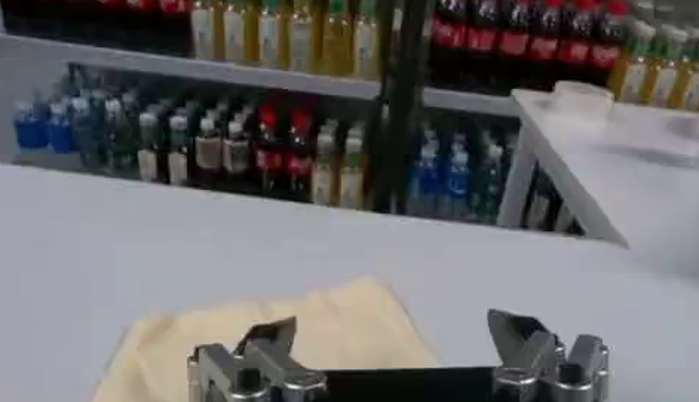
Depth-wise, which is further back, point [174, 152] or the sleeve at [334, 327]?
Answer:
Point [174, 152].
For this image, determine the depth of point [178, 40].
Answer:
About 117.7 centimeters.
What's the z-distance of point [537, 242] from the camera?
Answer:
About 41.7 centimeters.
